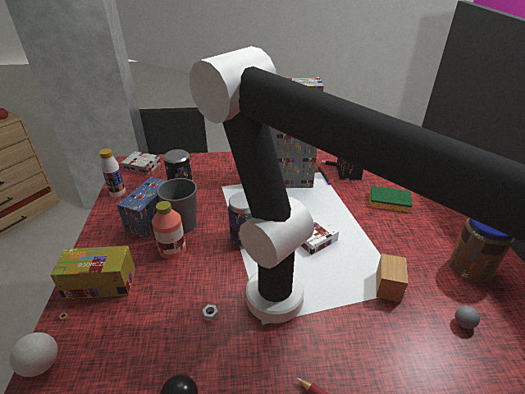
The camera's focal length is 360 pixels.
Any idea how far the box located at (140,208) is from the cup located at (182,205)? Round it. approx. 0.10 m
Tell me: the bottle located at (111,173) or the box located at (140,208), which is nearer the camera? the box
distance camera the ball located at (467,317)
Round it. approx. 0.64 m
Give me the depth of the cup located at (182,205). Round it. approx. 0.80 m
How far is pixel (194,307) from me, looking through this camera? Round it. approx. 0.70 m
